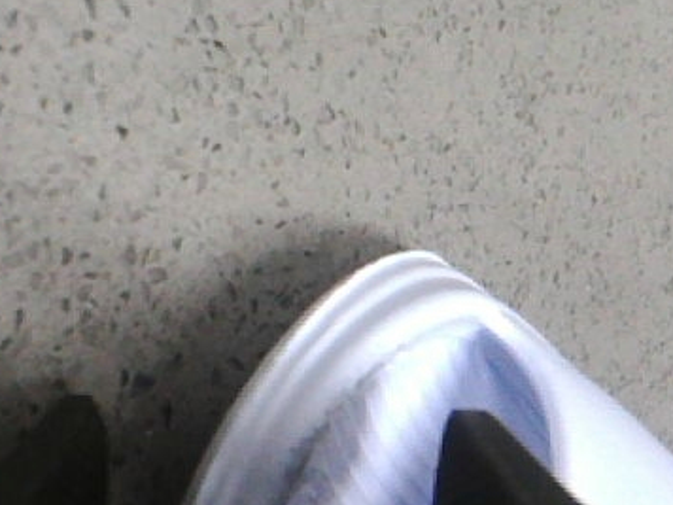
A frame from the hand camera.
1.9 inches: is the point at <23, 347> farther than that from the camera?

yes

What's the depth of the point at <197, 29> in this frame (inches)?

5.5 inches

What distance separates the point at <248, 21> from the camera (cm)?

14.9 centimetres

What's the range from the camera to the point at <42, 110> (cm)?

12.2 centimetres

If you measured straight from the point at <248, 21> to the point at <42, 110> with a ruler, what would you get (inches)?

1.6 inches

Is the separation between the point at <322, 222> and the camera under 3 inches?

no

